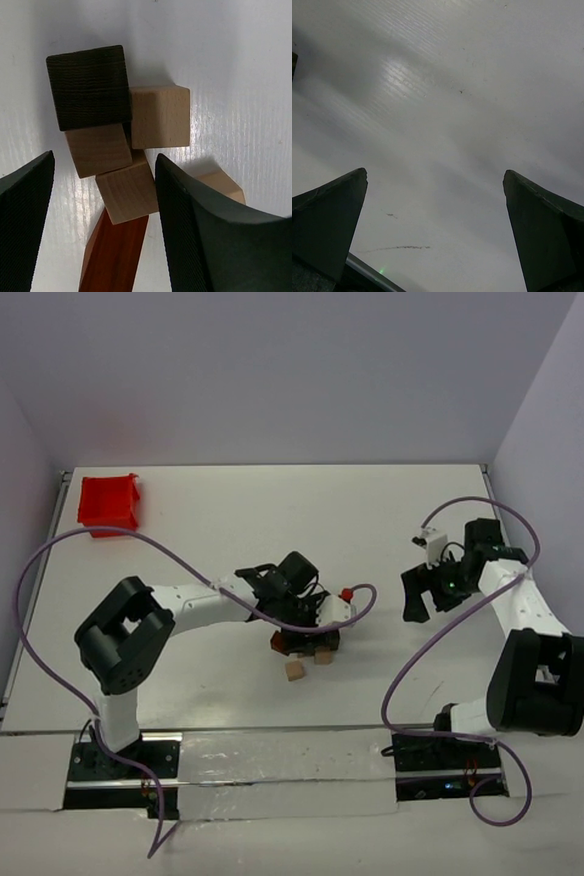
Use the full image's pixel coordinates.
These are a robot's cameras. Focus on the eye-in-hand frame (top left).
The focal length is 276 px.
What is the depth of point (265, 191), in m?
0.178
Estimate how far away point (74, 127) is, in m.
0.110
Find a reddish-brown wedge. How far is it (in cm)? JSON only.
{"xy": [114, 253], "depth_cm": 16.9}
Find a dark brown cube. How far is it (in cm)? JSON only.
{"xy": [90, 88], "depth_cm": 10.6}
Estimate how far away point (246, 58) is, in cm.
15.9
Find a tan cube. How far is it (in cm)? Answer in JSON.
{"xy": [161, 116], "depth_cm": 13.8}
